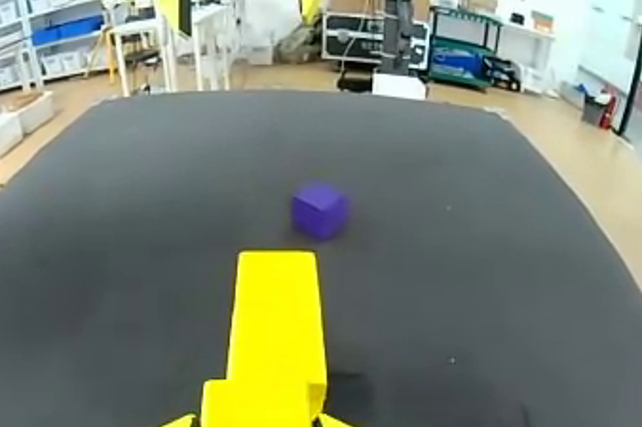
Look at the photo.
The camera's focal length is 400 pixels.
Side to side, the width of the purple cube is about 1.7 inches.
